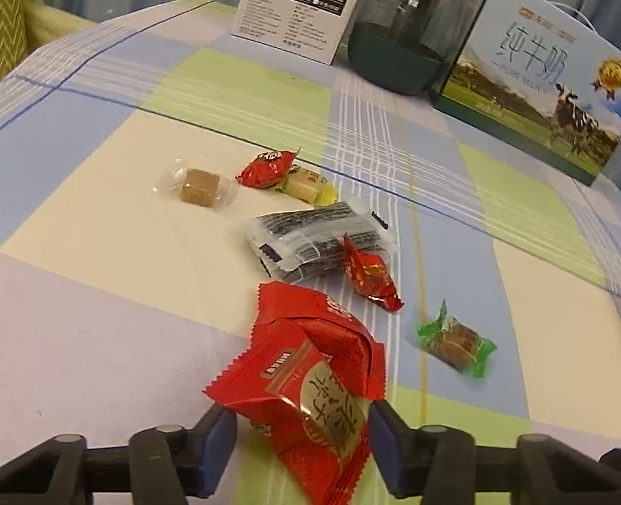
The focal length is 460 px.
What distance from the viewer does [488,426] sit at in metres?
0.213

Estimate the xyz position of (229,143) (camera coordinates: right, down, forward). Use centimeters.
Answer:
(-5.8, -8.0, 32.6)

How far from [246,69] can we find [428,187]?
22.0 centimetres

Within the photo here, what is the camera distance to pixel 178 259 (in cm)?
22.8

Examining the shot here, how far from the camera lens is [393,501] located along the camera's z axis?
0.549 ft

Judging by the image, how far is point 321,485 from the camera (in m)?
0.153

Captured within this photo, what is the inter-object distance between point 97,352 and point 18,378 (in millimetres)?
36

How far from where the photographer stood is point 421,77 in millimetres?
540

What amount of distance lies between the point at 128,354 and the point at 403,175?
0.879 feet

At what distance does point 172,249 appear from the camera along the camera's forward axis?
0.232 meters

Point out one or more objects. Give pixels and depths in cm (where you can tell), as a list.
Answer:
- green-wrapped candy [457,340]: 23.3 cm
- big red snack packet [311,388]: 15.5 cm
- small red candy [371,276]: 23.3 cm
- black-and-clear packet [317,241]

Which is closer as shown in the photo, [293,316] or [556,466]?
[556,466]

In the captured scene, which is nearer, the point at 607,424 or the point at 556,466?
the point at 556,466

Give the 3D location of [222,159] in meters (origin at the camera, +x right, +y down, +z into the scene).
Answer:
(-0.059, -0.064, 0.308)

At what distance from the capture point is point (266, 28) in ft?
1.709

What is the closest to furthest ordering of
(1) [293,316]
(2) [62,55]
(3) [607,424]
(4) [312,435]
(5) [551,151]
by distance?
(4) [312,435], (1) [293,316], (3) [607,424], (2) [62,55], (5) [551,151]

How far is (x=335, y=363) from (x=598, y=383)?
0.694ft

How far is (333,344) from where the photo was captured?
19.3 cm
